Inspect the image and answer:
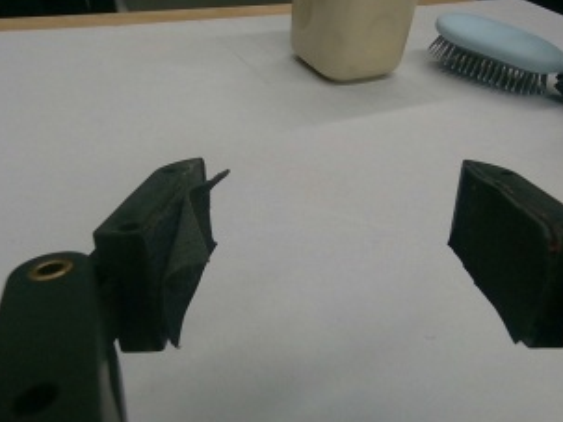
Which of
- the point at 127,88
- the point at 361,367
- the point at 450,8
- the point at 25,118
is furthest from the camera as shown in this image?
the point at 450,8

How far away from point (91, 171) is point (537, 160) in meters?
0.289

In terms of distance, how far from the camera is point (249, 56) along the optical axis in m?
0.367

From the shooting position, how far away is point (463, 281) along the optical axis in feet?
0.607

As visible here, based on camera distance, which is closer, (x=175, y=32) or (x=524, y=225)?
(x=524, y=225)

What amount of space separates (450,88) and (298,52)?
5.52 inches

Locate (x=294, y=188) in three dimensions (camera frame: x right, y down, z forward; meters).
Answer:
(0.008, -0.013, 0.230)

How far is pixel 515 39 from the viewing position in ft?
1.109

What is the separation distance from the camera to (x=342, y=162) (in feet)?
0.828

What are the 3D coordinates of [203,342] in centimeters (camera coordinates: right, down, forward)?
(-2.9, 5.0, 15.5)

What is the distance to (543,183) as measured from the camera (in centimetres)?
25.2

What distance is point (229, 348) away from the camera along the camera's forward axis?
15.4 centimetres

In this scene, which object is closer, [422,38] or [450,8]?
[422,38]

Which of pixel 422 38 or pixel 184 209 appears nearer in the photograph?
pixel 184 209

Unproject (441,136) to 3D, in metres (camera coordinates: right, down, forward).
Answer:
(0.117, -0.054, 0.287)

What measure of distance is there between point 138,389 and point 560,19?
695 millimetres

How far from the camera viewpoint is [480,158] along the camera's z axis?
26.8 centimetres

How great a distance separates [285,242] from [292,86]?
0.175 metres

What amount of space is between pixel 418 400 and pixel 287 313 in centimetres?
6.0

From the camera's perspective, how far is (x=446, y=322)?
168 millimetres

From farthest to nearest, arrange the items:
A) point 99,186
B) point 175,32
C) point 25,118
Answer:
point 175,32
point 25,118
point 99,186

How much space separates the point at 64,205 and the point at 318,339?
141 mm

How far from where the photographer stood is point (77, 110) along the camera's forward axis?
0.904ft
